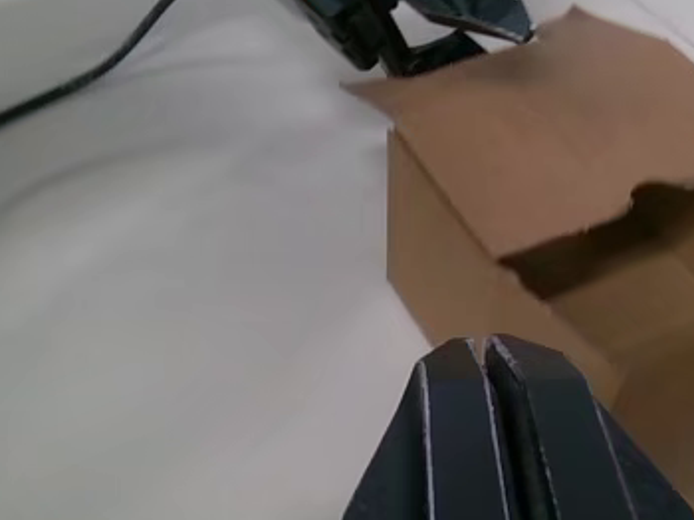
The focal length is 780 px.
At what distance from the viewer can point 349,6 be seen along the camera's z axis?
0.283 meters

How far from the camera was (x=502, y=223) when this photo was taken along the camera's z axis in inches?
7.83

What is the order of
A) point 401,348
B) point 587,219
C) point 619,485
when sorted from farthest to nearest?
point 401,348 → point 587,219 → point 619,485

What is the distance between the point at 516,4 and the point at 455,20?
1.9cm

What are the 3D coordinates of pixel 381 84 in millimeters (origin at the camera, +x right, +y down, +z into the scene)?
(11, -51, 236)

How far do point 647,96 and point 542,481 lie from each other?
189mm

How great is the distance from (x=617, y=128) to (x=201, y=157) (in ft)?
0.594

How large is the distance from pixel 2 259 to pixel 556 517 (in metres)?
0.288

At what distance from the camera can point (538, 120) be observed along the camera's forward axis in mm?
223

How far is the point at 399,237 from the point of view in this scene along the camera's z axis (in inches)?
9.91

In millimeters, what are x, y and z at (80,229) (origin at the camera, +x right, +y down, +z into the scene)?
(-103, -11, 315)

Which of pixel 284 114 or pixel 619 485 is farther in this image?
pixel 284 114

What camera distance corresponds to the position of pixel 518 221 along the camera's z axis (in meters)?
0.199

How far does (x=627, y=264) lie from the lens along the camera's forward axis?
270 millimetres

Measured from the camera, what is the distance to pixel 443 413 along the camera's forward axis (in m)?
0.072

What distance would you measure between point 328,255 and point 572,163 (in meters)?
0.110

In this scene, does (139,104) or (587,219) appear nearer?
(587,219)

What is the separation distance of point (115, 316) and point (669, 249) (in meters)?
0.198

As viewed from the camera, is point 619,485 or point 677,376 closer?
point 619,485

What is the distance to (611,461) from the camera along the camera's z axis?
0.065m

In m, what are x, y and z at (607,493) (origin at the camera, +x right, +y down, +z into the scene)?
(0.022, 0.020, 0.063)

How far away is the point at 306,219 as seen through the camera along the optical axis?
30.6 cm

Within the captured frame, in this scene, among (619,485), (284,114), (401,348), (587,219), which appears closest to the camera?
(619,485)
